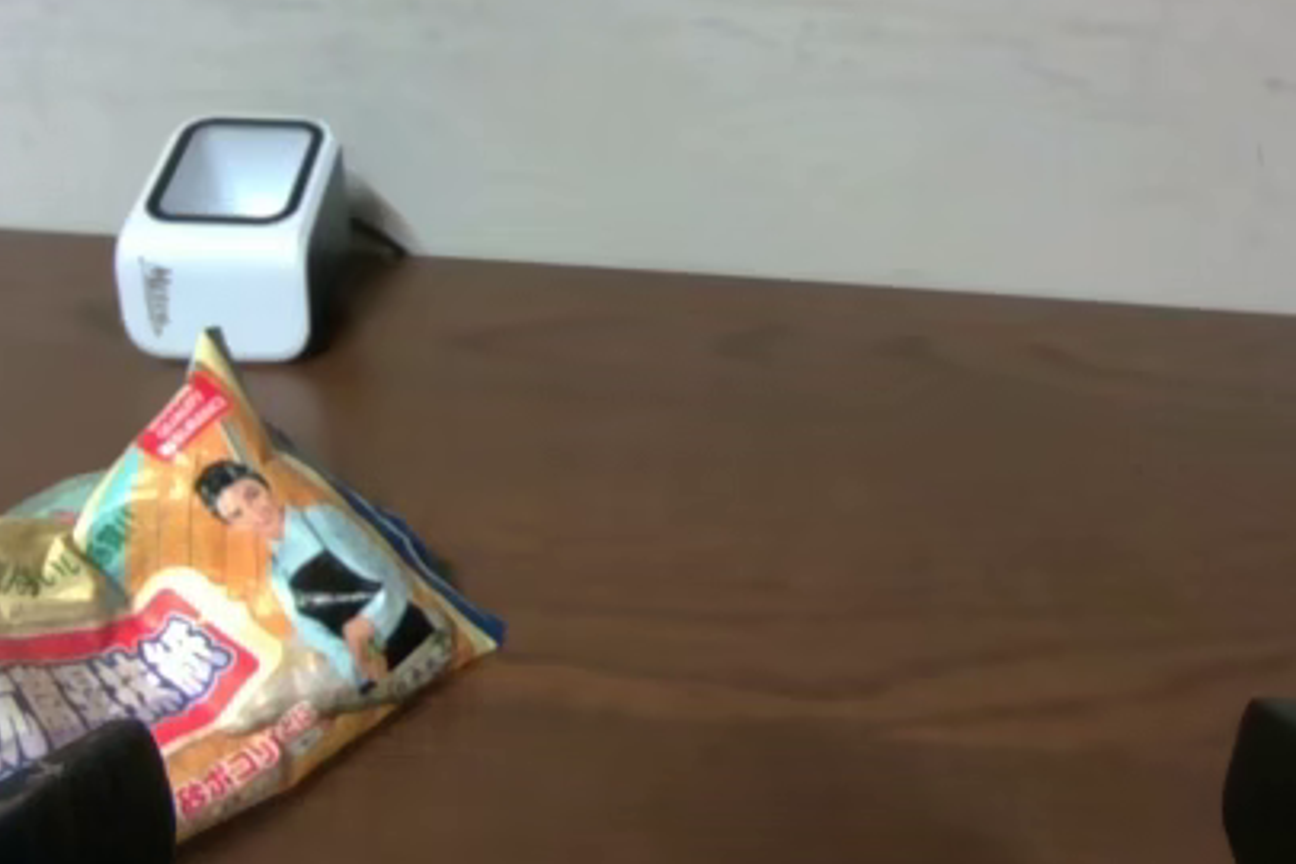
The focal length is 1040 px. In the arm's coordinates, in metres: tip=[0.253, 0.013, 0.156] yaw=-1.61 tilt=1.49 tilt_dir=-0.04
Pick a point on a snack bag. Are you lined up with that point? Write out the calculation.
Snack bag: at (235, 612)
Going straight down, the gripper lands: below the picture
Offset right in the picture: about -0.118 m
Offset up in the picture: about 0.153 m
Picture right, in the arm's axes = (cos(yaw), sin(yaw)) = (cos(-1.61), sin(-1.61)) = (-0.039, -0.999)
Picture up, in the arm's axes = (-sin(yaw), cos(yaw)) = (0.999, -0.039)
Move = offset right * picture right + offset up * picture up = -0.118 * (-0.039, -0.999) + 0.153 * (0.999, -0.039) = (0.157, 0.112) m
Goal = tip + move = (0.253, 0.013) + (0.157, 0.112) = (0.410, 0.125) m
Length of the move = sqrt(0.157^2 + 0.112^2) = 0.193 m
Lined up (within 0.02 m)? 0.193 >= 0.02, so no
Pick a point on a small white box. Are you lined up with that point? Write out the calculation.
Small white box: at (235, 232)
Going straight down, the gripper lands: below the picture
Offset right in the picture: about -0.201 m
Offset up in the picture: about 0.382 m
Picture right, in the arm's axes = (cos(yaw), sin(yaw)) = (cos(-1.61), sin(-1.61)) = (-0.039, -0.999)
Picture up, in the arm's axes = (-sin(yaw), cos(yaw)) = (0.999, -0.039)
Move = offset right * picture right + offset up * picture up = -0.201 * (-0.039, -0.999) + 0.382 * (0.999, -0.039) = (0.389, 0.186) m
Goal = tip + move = (0.253, 0.013) + (0.389, 0.186) = (0.642, 0.199) m
Length of the move = sqrt(0.389^2 + 0.186^2) = 0.431 m
Lined up (within 0.02 m)? 0.431 >= 0.02, so no
